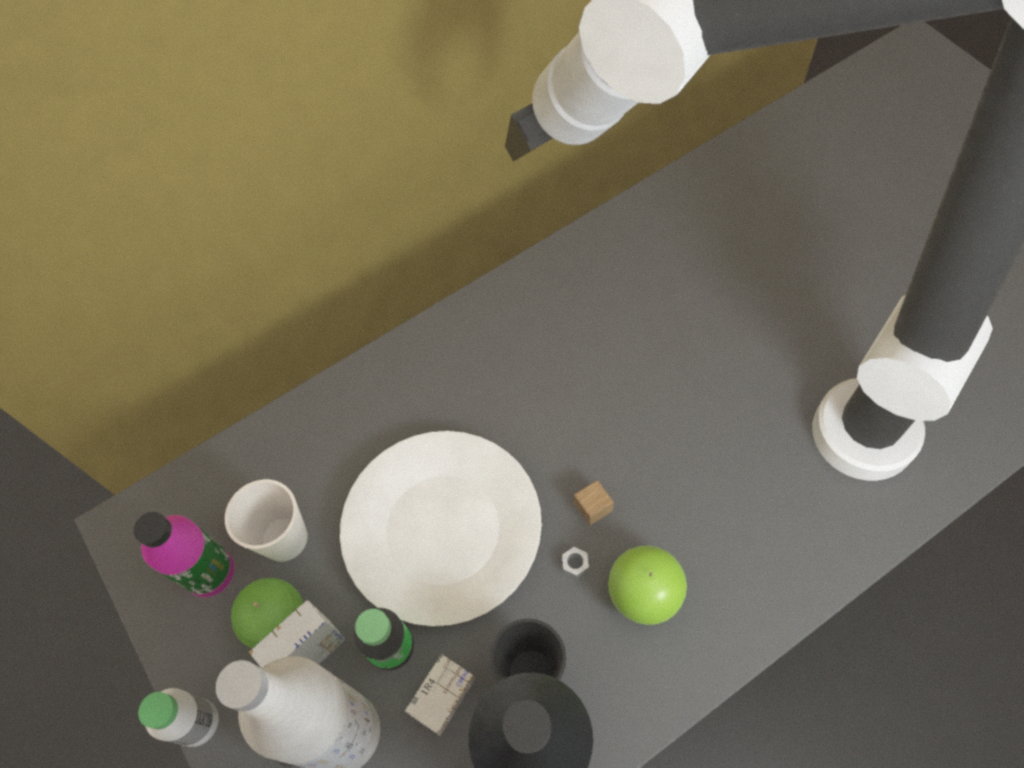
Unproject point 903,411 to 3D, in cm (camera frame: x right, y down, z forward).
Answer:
(35.9, 2.5, 80.1)

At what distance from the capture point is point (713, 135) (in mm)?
1480

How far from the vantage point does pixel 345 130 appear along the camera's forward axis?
3.215 feet

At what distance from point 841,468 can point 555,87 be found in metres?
0.502

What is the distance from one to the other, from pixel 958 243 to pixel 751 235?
46.0cm

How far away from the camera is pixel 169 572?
0.823m

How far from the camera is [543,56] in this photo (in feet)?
3.549

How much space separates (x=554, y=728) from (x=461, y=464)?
0.416m

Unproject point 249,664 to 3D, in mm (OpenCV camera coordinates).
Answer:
(-174, 186, 580)

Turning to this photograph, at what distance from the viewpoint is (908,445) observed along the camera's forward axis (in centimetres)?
90.9

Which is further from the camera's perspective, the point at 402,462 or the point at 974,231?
the point at 402,462

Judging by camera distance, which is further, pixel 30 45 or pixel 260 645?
pixel 260 645

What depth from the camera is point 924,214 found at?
108.5cm

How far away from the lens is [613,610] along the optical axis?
88.1cm

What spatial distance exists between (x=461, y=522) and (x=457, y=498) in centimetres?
2.7

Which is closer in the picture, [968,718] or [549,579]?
[549,579]

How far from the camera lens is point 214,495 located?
3.151 ft
